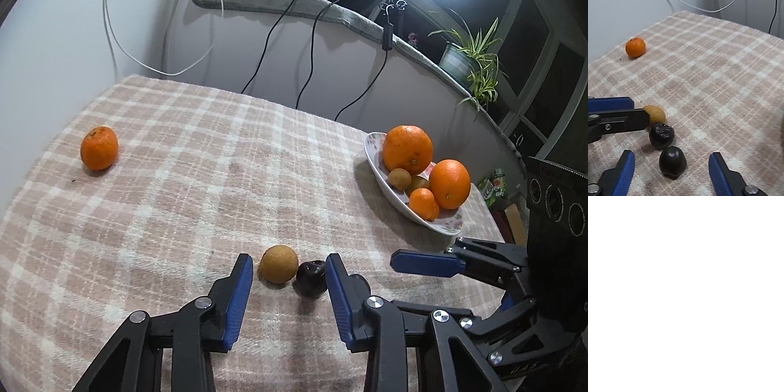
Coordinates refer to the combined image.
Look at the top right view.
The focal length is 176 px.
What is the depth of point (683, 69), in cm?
25.0
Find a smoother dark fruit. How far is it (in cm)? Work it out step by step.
Position in the image: (672, 161)
Opposite edges: (659, 168), (685, 157)
Apparent size = sqrt((685 - 659)^2 + (168 - 157)^2) = 28 px
Actual size: about 2.4 cm
Distance = focal length * actual size / apparent size = 176 * 2.4 / 28 = 15.1 cm
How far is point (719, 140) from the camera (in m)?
0.165
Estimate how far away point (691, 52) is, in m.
0.275
